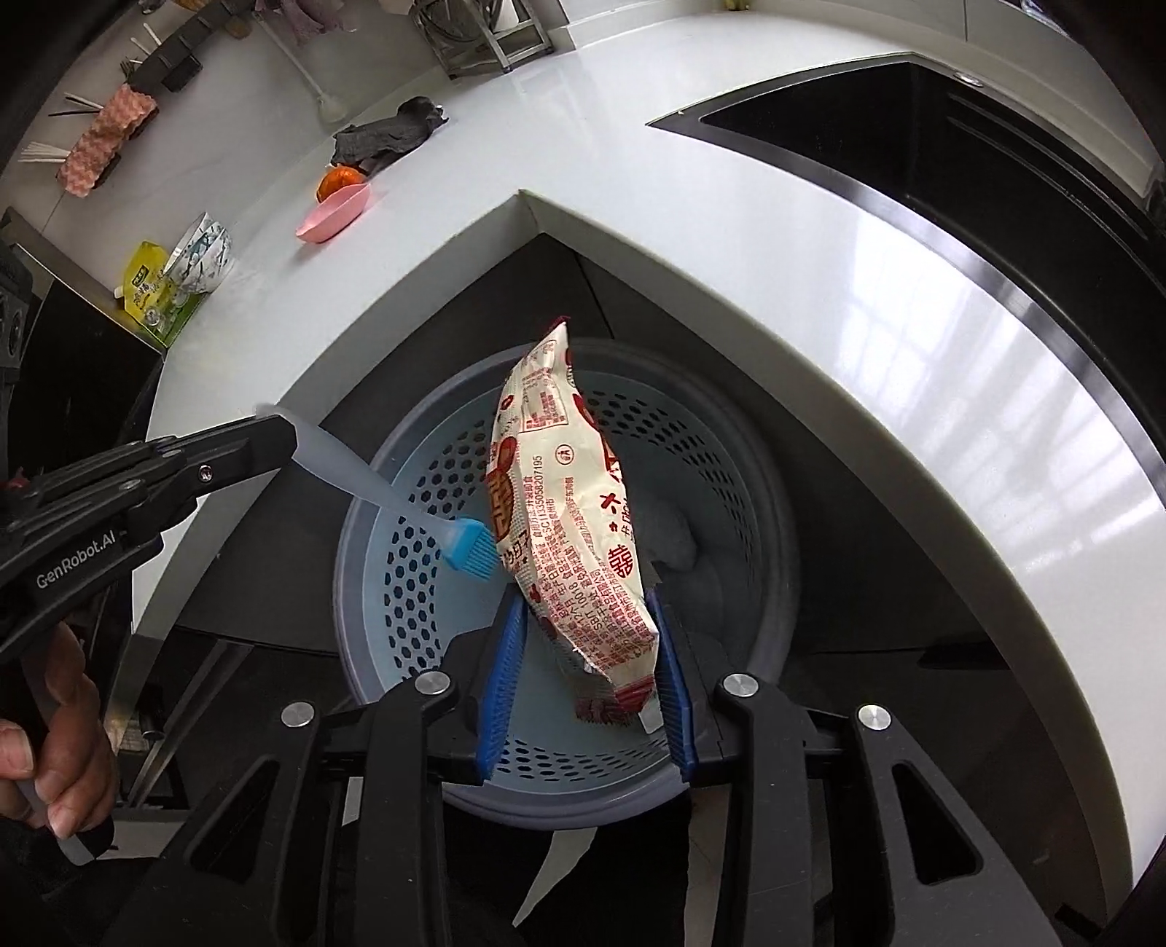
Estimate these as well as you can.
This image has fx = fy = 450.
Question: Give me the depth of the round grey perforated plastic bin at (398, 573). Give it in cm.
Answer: The camera is 29.6 centimeters from the round grey perforated plastic bin at (398, 573).

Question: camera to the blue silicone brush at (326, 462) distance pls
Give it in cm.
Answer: Close to 14.9 centimeters.

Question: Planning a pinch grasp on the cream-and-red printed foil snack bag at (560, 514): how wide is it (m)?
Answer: Somewhere near 0.036 meters.

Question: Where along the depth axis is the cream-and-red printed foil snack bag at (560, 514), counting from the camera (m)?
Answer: I'd estimate 0.111 meters.

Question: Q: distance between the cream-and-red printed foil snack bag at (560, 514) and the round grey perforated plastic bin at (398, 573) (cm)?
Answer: ~23.0 centimeters

